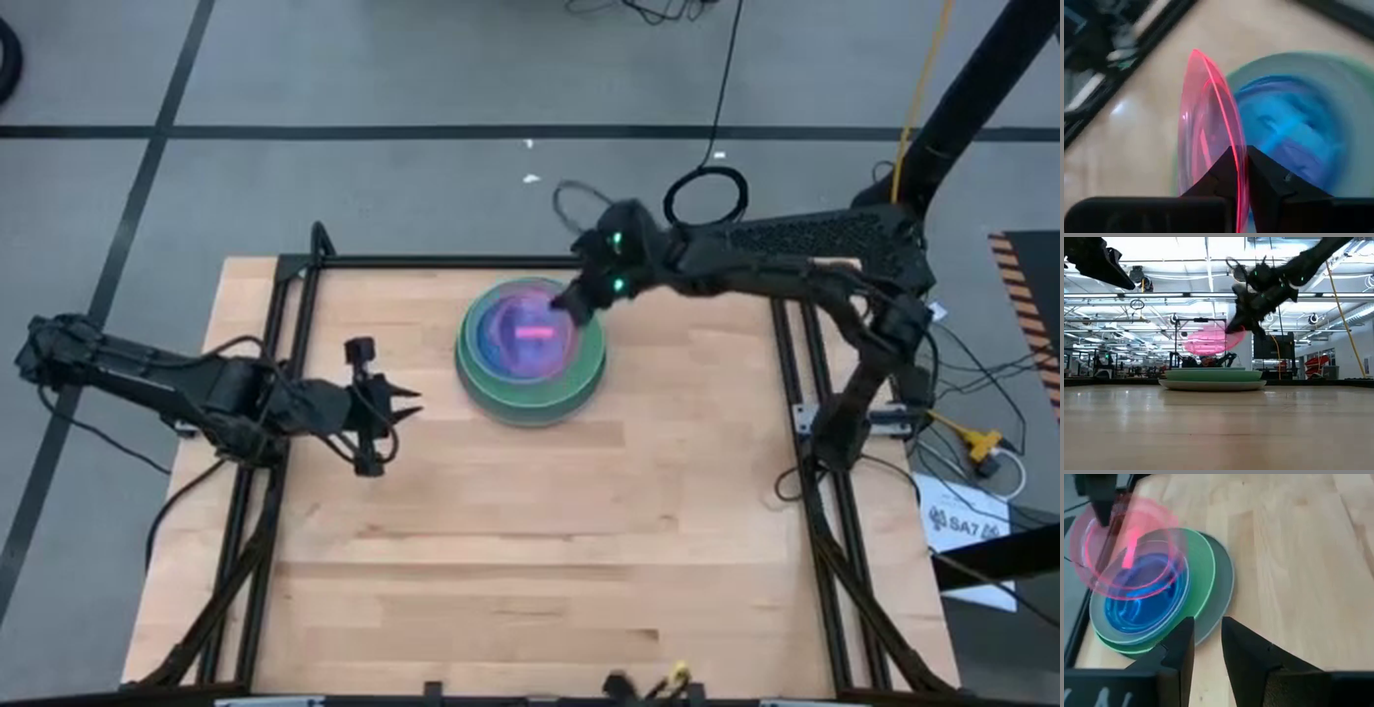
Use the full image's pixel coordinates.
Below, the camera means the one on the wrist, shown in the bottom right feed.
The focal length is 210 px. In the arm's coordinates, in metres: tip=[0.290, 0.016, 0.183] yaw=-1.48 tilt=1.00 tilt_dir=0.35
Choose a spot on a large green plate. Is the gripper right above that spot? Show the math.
Large green plate: pixel (1198, 571)
Spot straight below the gripper: (1257, 689)
Error right in the picture: about -0.057 m
Error up in the picture: about 0.175 m
Picture right, in the arm's axes = (cos(yaw), sin(yaw)) = (cos(-1.48), sin(-1.48)) = (0.091, -0.996)
Picture up, in the arm's axes = (-sin(yaw), cos(yaw)) = (0.996, 0.091)
Move = error right * picture right + error up * picture up = -0.057 * (0.091, -0.996) + 0.175 * (0.996, 0.091) = (0.169, 0.073) m
Target = tip + move = (0.290, 0.016) + (0.169, 0.073) = (0.459, 0.089) m
Distance to move = sqrt(0.169^2 + 0.073^2) = 0.184 m
Lined up (within 0.02 m)? 0.184 >= 0.02, so no
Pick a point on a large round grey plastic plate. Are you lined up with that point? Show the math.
Large round grey plastic plate: pixel (1222, 603)
Spot straight below the gripper: (1257, 689)
Error right in the picture: about -0.028 m
Error up in the picture: about 0.115 m
Picture right, in the arm's axes = (cos(yaw), sin(yaw)) = (cos(-1.48), sin(-1.48)) = (0.091, -0.996)
Picture up, in the arm's axes = (-sin(yaw), cos(yaw)) = (0.996, 0.091)
Move = error right * picture right + error up * picture up = -0.028 * (0.091, -0.996) + 0.115 * (0.996, 0.091) = (0.112, 0.038) m
Target = tip + move = (0.290, 0.016) + (0.112, 0.038) = (0.402, 0.054) m
Distance to move = sqrt(0.112^2 + 0.038^2) = 0.118 m
Lined up (within 0.02 m)? 0.118 >= 0.02, so no
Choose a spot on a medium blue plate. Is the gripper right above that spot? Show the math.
Medium blue plate: pixel (1137, 609)
Spot straight below the gripper: (1257, 689)
Error right in the picture: about -0.174 m
Error up in the picture: about 0.132 m
Picture right, in the arm's axes = (cos(yaw), sin(yaw)) = (cos(-1.48), sin(-1.48)) = (0.091, -0.996)
Picture up, in the arm's axes = (-sin(yaw), cos(yaw)) = (0.996, 0.091)
Move = error right * picture right + error up * picture up = -0.174 * (0.091, -0.996) + 0.132 * (0.996, 0.091) = (0.116, 0.185) m
Target = tip + move = (0.290, 0.016) + (0.116, 0.185) = (0.406, 0.201) m
Distance to move = sqrt(0.116^2 + 0.185^2) = 0.218 m
Lined up (within 0.02 m)? 0.218 >= 0.02, so no
